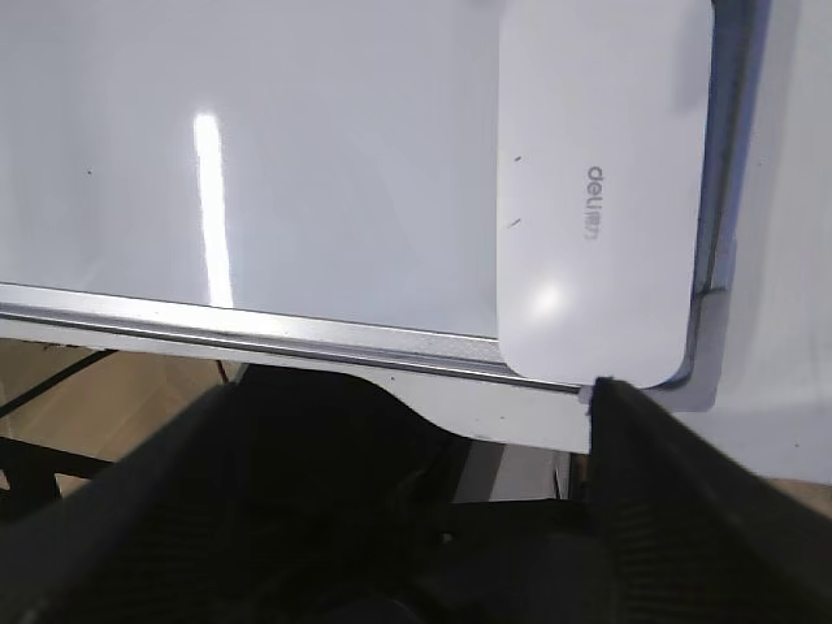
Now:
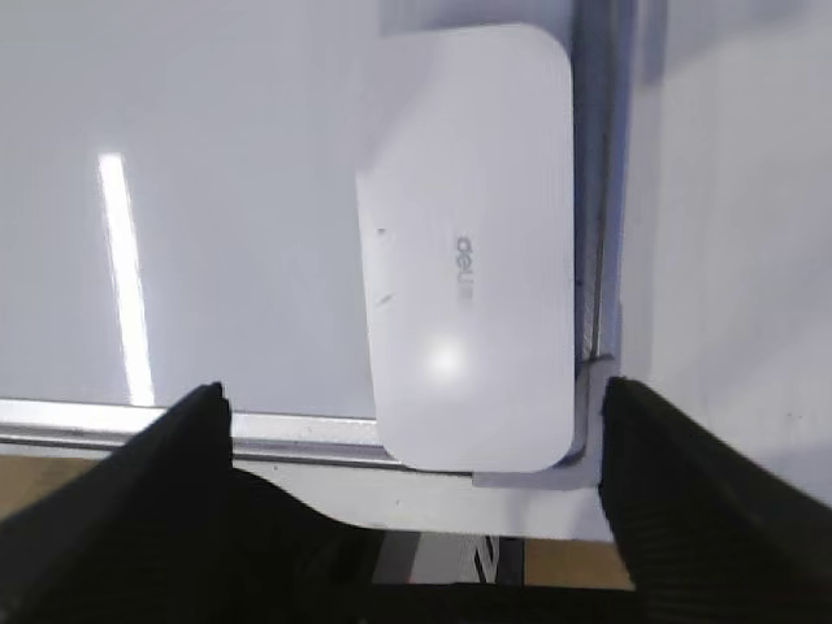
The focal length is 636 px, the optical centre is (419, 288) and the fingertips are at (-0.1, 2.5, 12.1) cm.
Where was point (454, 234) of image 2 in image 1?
[587, 164]
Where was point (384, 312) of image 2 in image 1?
[512, 234]
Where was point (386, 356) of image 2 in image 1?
[512, 275]
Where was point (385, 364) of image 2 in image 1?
[510, 282]
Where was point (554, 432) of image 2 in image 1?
[664, 355]
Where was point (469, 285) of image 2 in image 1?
[597, 211]
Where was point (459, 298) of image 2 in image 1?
[585, 225]
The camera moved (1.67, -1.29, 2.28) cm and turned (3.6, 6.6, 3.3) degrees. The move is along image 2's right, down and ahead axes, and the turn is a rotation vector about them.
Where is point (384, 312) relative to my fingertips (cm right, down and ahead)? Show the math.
Match in image 1: (512, 234)
Lens distortion: small
Without the rotation = (512, 234) rotated by (-3.6, -6.6, -3.3) degrees = (436, 271)
Shift in x = 436 - 384 = 52 px
Pixels from centre = 436 - 419 = 17 px
Depth = (focal length * move right - pixels from centre * move ahead) / shift = (636 * 1.67 - 17 * 2.28) / 52 = (1062.12 - 38.76) / 52 = 1023.36 / 52 = 19.7 cm
Right of the camera = (x - centre x) * depth / focal length = (384 - 419) * 19.7 / 636 = -1.1 cm
Down from the camera = (y - centre y) * depth / focal length = (312 - 288) * 19.7 / 636 = 0.7 cm
Offset = (right, down, depth) - fingertips = (-1.1, 0.7, 19.7) - (-0.1, 2.5, 12.1) = (-1.0, -1.8, 7.6) cm
Would the fingertips close on that exact spot? no
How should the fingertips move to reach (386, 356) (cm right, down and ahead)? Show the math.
Match in image 1: (512, 275)
Lens distortion: small
Without the rotation = (512, 275) rotated by (-3.6, -6.6, -3.3) degrees = (438, 312)
Shift in x = 438 - 386 = 52 px
Pixels from centre = 438 - 419 = 19 px
Depth = (focal length * move right - pixels from centre * move ahead) / shift = (636 * 1.67 - 19 * 2.28) / 52 = (1062.12 - 43.32) / 52 = 1018.8 / 52 = 19.6 cm
Right of the camera = (x - centre x) * depth / focal length = (386 - 419) * 19.6 / 636 = -1.0 cm
Down from the camera = (y - centre y) * depth / focal length = (356 - 288) * 19.6 / 636 = 2.1 cm
Offset = (right, down, depth) - fingertips = (-1.0, 2.1, 19.6) - (-0.1, 2.5, 12.1) = (-0.9, -0.4, 7.5) cm
Would the fingertips close on that exact spot? no
